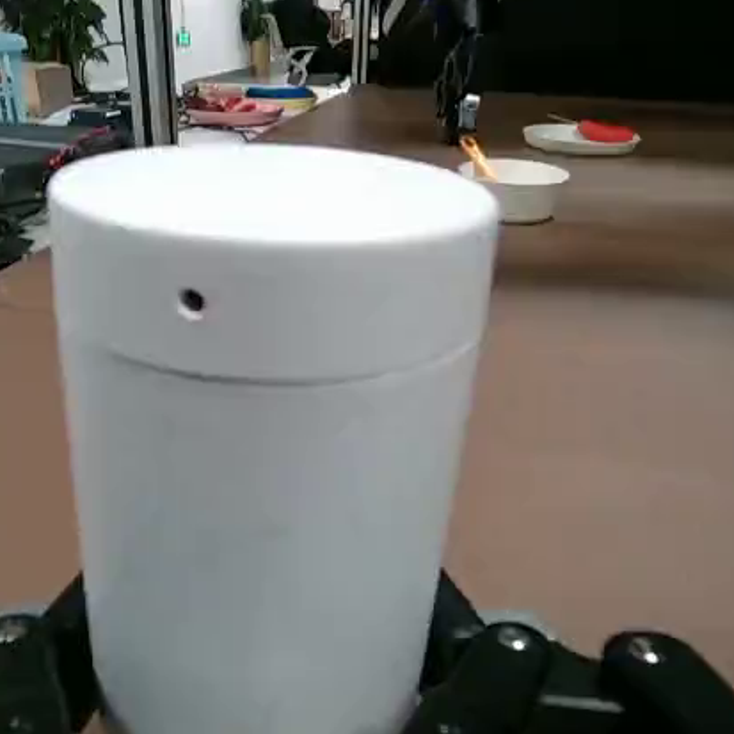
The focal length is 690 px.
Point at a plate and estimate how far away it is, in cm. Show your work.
Location: (548, 137)
Edge pixels: (524, 133), (635, 147)
Span in pixels = sqrt((635 - 524)**2 + (147 - 133)**2) = 112 px
Actual span ~ 17.3 cm
Depth = focal length * actual span / span in pixels = 690 * 17.3 / 112 = 106.6 cm
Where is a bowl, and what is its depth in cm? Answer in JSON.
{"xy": [528, 187], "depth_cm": 71.7}
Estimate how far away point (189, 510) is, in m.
0.08
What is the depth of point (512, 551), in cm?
30.5
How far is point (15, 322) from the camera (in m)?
0.51
